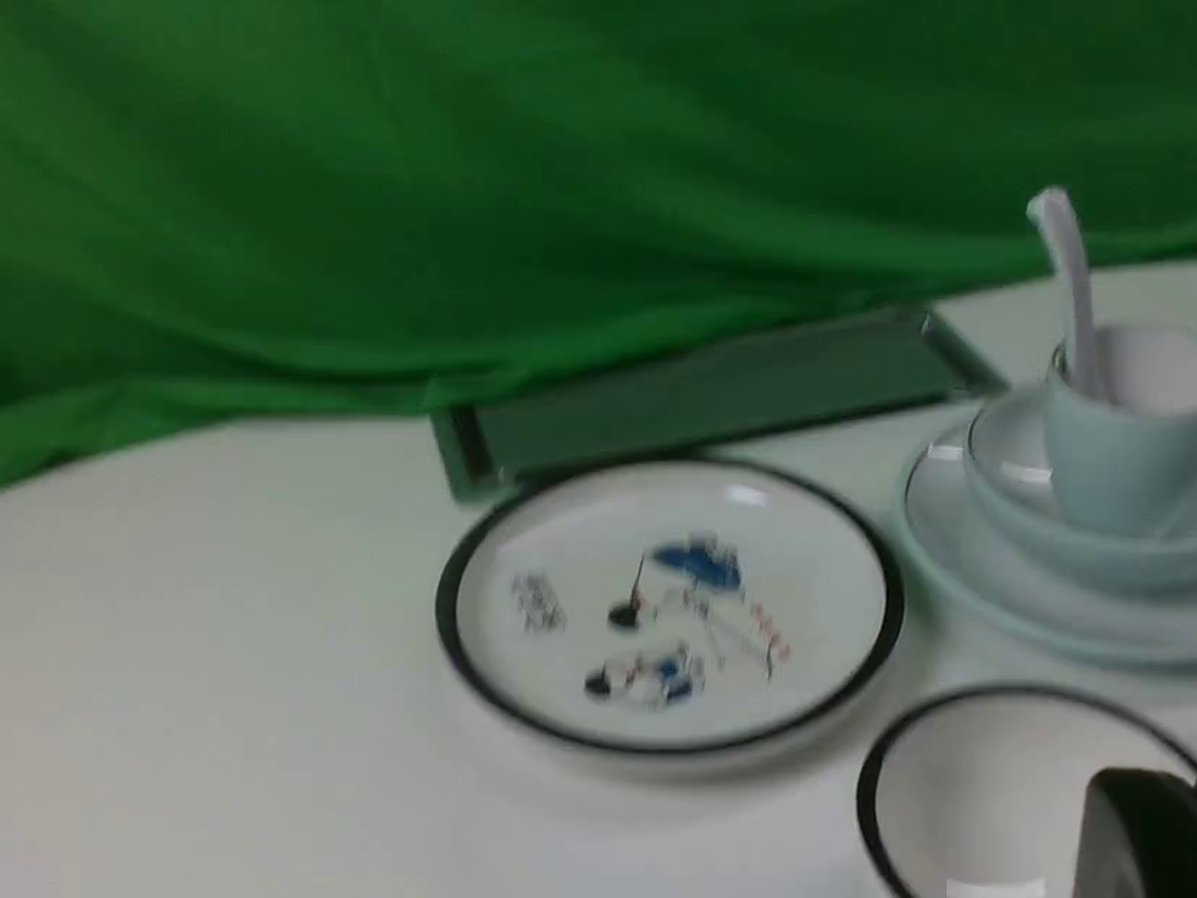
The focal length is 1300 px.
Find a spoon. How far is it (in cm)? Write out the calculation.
Position in the image: (1048, 210)
Endpoints: (1046, 189), (1096, 398)
Size in the image = √((1096 - 1046)² + (398 - 189)²) = 215 px
True size ≈ 8.8 cm
Distance from the camera = focal length × true size / size in the image = 1300 × 8.8 / 215 = 53.2 cm
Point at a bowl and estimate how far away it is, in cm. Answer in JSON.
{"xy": [977, 772], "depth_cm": 44.8}
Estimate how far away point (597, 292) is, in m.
0.725
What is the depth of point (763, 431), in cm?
68.0
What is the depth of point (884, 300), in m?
0.781
